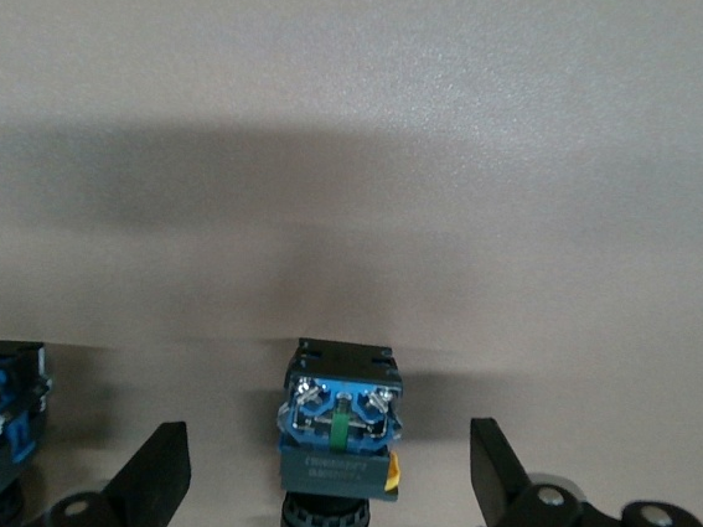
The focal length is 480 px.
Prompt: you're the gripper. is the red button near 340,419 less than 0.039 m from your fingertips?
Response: yes

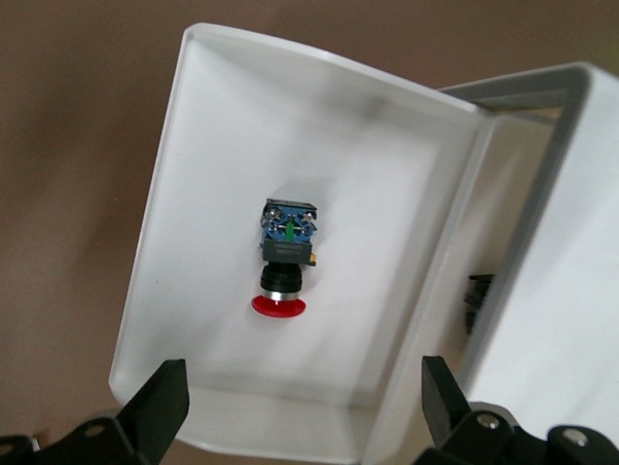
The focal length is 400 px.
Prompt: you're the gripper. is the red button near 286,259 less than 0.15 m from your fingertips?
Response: yes

